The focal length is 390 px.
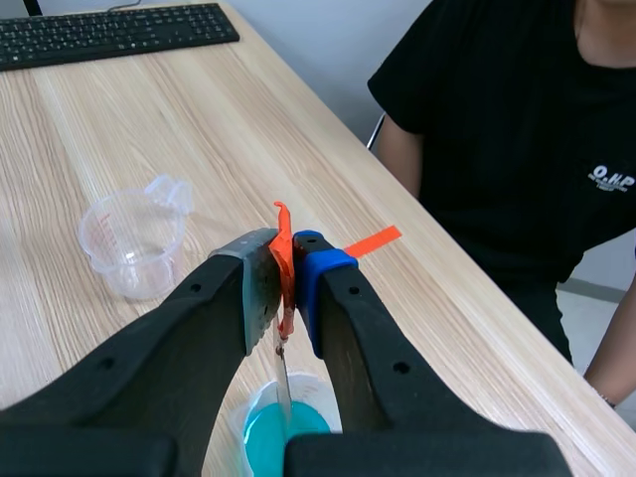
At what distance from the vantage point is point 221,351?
9.3 cm

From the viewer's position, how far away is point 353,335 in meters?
0.08

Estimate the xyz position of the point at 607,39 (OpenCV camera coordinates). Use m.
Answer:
(0.313, -0.218, 0.423)

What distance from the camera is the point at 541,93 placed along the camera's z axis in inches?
19.34

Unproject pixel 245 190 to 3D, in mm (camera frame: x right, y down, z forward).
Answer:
(-106, -63, 533)

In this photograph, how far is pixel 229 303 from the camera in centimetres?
9.4

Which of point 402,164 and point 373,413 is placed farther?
point 402,164

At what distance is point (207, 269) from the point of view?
95mm

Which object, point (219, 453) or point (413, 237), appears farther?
point (413, 237)

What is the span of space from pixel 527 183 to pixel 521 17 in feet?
0.72

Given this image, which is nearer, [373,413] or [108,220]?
[373,413]

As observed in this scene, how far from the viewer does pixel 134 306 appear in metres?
0.41

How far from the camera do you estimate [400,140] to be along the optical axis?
695 millimetres

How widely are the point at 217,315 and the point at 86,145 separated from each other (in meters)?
0.55

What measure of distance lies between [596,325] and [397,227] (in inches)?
47.78

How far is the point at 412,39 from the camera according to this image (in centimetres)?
59.6

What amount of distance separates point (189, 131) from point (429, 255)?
0.39 metres
